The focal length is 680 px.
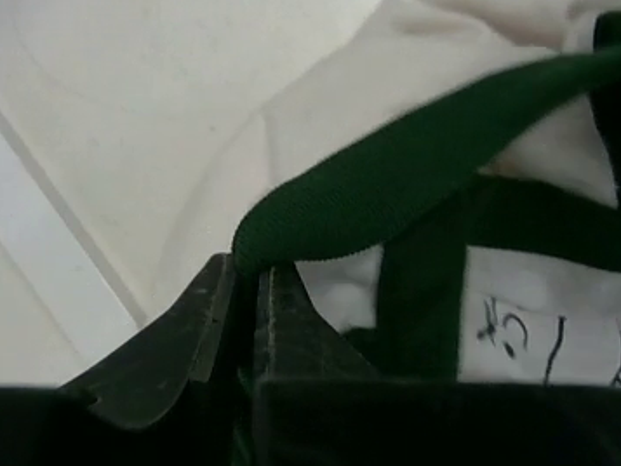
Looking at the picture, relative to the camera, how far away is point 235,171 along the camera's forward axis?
297 millimetres

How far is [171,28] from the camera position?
30.7 cm

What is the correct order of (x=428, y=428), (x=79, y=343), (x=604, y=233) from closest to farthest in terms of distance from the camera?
(x=428, y=428) < (x=604, y=233) < (x=79, y=343)

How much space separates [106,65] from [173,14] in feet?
0.128

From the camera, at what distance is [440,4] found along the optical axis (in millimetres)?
271

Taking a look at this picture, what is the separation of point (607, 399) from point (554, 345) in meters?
0.231

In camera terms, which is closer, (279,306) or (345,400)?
(345,400)

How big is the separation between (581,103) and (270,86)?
0.468 feet

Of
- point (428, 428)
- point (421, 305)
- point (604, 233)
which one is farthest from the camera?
point (604, 233)

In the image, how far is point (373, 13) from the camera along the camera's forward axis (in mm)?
296

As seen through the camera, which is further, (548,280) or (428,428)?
(548,280)

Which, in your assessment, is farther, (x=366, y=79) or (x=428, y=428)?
(x=366, y=79)

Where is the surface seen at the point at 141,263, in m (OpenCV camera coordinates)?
(-0.079, 0.014, 0.314)

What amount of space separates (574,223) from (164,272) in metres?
0.178

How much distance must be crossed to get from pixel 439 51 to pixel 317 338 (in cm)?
17.7

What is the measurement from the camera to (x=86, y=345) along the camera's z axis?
0.300m

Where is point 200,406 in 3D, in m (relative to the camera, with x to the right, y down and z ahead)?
(-0.014, 0.023, 0.090)

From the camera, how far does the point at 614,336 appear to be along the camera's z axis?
26.1cm

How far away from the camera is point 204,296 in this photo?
0.383ft

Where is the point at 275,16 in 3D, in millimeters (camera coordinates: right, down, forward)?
(-16, -99, 304)

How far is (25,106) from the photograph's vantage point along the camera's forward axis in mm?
312

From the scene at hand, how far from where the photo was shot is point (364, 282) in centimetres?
19.3

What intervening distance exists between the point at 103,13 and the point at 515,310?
22.2cm
